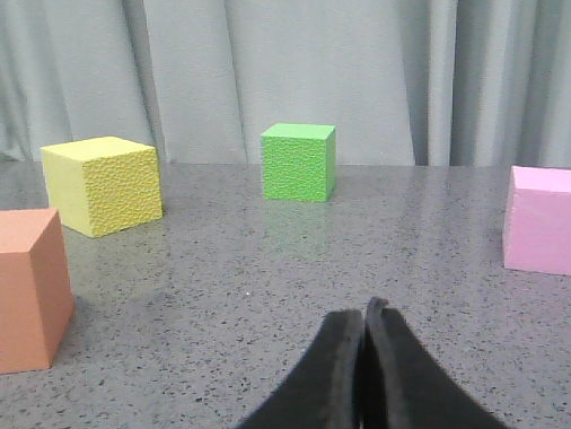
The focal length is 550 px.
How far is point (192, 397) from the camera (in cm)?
24.8
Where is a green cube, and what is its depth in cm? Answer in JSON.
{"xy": [299, 151], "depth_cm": 49.6}
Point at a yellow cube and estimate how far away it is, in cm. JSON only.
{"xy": [102, 180], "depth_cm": 41.1}
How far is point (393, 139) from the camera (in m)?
0.644
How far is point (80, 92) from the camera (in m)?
0.595
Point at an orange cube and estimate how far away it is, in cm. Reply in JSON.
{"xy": [36, 298], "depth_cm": 25.3}
